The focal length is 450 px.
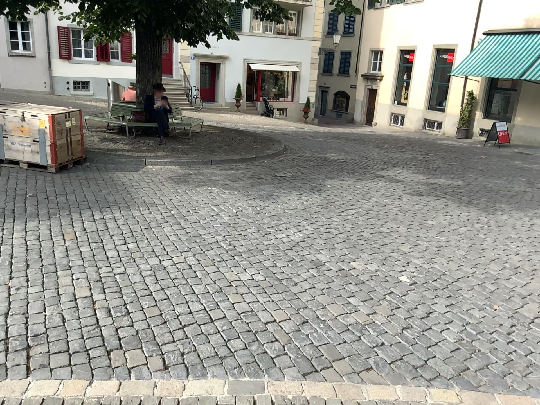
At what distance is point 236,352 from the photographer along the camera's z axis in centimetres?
330

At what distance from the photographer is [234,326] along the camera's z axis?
11.8 ft

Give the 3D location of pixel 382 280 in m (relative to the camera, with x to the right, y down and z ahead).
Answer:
(1.17, 0.78, 4.53)

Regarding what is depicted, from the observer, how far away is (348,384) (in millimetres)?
3062

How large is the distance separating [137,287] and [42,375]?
1265 millimetres

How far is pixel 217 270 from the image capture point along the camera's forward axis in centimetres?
453

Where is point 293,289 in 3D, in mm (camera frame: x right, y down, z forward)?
(262, 816, 4254)

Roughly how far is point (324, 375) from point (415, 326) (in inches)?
42.5

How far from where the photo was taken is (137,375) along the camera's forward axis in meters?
3.00

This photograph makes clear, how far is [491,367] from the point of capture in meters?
3.35

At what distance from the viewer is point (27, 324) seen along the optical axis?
11.2 feet

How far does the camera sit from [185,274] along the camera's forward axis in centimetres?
439

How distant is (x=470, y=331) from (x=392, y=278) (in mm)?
967

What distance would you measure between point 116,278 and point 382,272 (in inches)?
105

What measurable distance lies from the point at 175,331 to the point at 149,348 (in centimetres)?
27

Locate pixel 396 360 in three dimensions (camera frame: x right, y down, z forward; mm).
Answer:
(975, 1176, 3346)

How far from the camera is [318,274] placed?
4.58 metres
